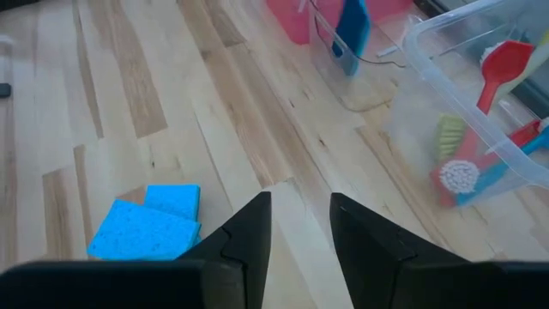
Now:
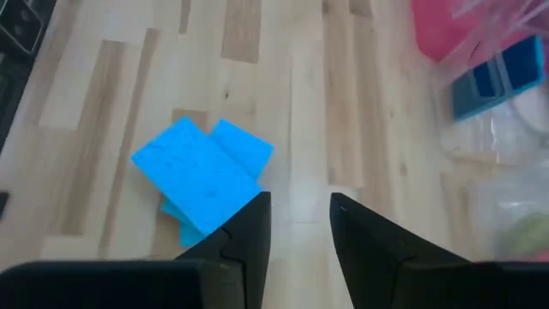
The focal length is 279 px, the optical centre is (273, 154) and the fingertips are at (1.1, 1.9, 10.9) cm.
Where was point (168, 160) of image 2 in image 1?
[116, 238]
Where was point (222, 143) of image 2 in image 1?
[155, 204]
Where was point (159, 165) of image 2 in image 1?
[109, 246]
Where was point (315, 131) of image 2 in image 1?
[234, 152]
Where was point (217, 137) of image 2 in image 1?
[150, 202]
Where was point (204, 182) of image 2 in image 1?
[149, 241]
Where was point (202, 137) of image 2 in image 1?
[138, 208]
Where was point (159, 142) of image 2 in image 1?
[103, 229]
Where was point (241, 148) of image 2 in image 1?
[172, 200]
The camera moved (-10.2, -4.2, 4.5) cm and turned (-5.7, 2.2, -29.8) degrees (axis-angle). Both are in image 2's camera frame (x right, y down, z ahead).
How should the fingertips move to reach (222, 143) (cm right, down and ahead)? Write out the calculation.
Match in image 1: (155, 204)
Lens distortion: small
Without the rotation = (155, 204) rotated by (5.7, -2.2, 29.8) degrees = (140, 109)
Shift in x = 140 - 222 = -82 px
Pixels from centre = 140 - 273 = -133 px
Depth = (focal length · move right - pixels from centre · move ahead) / shift = (279 · (-10.2) - (-133) · 4.5) / (-82) = (-2845.8 - (-598.5)) / (-82) = -2247.3 / (-82) = 27.4 cm
Right of the camera = (x - centre x) · depth / focal length = (222 - 273) · 27.4 / 279 = -5.0 cm
Down from the camera = (y - centre y) · depth / focal length = (143 - 154) · 27.4 / 279 = -1.1 cm
From the fingertips = (right, down, depth) - fingertips = (-5.0, -1.1, 27.4) - (1.1, 1.9, 10.9) = (-6.1, -3.0, 16.5) cm
Between the fingers? no
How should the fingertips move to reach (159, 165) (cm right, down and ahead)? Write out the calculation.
Match in image 1: (109, 246)
Lens distortion: small
Without the rotation = (109, 246) rotated by (5.7, -2.2, 29.8) degrees = (79, 123)
Shift in x = 79 - 159 = -80 px
Pixels from centre = 79 - 273 = -194 px
Depth = (focal length · move right - pixels from centre · move ahead) / shift = (279 · (-10.2) - (-194) · 4.5) / (-80) = (-2845.8 - (-873)) / (-80) = -1972.8 / (-80) = 24.7 cm
Right of the camera = (x - centre x) · depth / focal length = (159 - 273) · 24.7 / 279 = -10.1 cm
Down from the camera = (y - centre y) · depth / focal length = (165 - 154) · 24.7 / 279 = 1.0 cm
From the fingertips = (right, down, depth) - fingertips = (-10.1, 1.0, 24.7) - (1.1, 1.9, 10.9) = (-11.2, -0.9, 13.8) cm
Between the fingers? no
